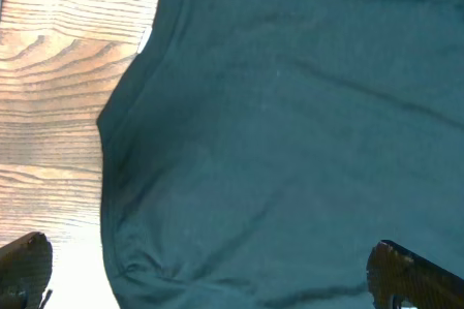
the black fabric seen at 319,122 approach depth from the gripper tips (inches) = 10.0
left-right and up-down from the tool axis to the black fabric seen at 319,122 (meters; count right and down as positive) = 0.114, 0.073
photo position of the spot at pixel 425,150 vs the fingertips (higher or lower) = higher
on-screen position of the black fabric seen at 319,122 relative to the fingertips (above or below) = above
